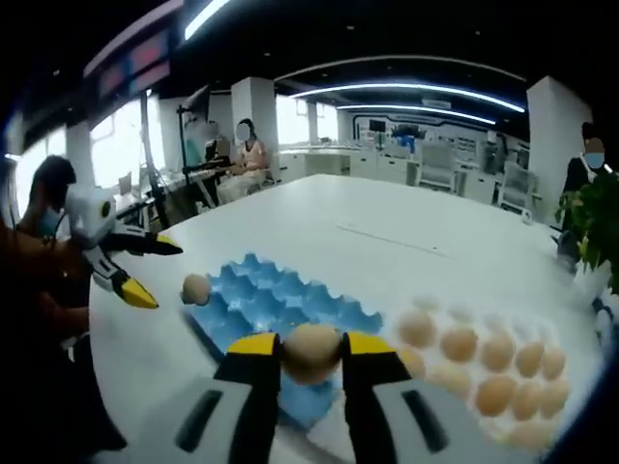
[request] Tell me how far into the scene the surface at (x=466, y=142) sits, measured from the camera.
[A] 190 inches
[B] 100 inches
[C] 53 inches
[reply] A
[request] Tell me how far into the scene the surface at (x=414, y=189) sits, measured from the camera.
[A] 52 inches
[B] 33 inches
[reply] B
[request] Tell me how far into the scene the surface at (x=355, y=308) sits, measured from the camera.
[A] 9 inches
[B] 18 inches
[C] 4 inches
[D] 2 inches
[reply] A
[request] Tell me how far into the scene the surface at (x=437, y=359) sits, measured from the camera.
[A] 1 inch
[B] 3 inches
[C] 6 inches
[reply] C
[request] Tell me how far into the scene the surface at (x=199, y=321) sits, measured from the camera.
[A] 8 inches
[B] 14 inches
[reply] A
